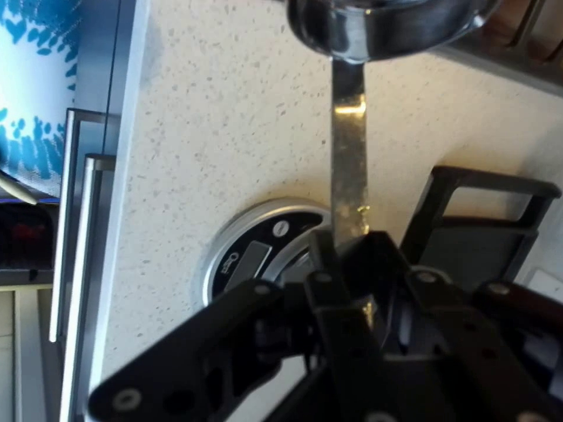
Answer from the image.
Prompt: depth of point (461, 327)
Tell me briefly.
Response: It's roughly 9.7 cm from the lens.

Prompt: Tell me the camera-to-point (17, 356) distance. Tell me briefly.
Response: The depth is 86.6 cm.

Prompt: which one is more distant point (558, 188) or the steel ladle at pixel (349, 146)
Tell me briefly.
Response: Point (558, 188), I'd say.

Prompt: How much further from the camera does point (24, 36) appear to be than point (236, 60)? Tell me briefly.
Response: Approximately 40.9 cm.

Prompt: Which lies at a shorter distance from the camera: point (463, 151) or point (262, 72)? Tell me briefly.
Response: Closer: point (262, 72)

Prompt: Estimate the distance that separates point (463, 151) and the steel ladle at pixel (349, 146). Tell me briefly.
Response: The distance is about 36.8 cm.

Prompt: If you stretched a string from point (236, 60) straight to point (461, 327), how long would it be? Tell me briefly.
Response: I get 26.2 cm.

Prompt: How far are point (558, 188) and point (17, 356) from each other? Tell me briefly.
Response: approx 100.5 cm

